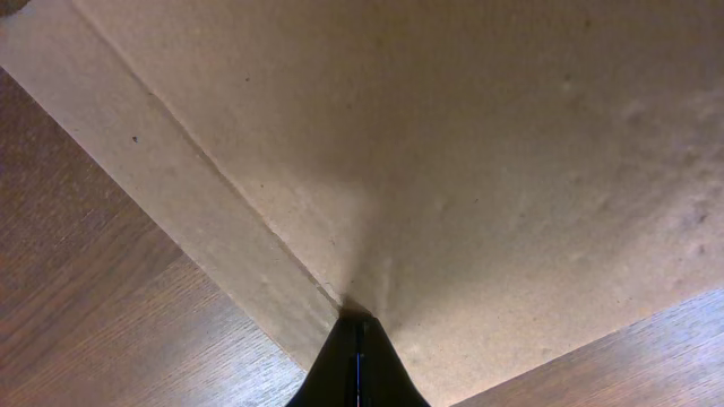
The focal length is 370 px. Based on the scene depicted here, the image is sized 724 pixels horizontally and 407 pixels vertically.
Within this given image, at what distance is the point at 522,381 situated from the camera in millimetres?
233

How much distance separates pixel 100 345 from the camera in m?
0.23

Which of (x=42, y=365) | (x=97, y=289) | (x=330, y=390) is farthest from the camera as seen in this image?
(x=42, y=365)

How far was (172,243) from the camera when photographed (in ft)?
0.66

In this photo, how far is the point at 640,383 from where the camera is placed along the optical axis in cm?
23.3

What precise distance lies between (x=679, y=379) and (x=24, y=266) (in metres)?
0.40

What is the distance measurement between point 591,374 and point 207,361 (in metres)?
0.24

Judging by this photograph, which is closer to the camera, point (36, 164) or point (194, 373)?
point (36, 164)

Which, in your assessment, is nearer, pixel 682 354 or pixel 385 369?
pixel 385 369

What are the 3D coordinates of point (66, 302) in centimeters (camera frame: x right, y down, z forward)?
(-17.6, 5.8, 21.6)

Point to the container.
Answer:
(454, 135)

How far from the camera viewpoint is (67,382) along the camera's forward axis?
237 mm

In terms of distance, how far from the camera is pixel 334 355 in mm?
71

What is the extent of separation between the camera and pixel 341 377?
0.06m

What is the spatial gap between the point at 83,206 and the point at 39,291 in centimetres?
6.7

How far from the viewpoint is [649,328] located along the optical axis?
218mm

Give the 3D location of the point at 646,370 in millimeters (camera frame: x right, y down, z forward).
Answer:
(178, 104, 229)

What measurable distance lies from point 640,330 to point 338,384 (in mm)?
237
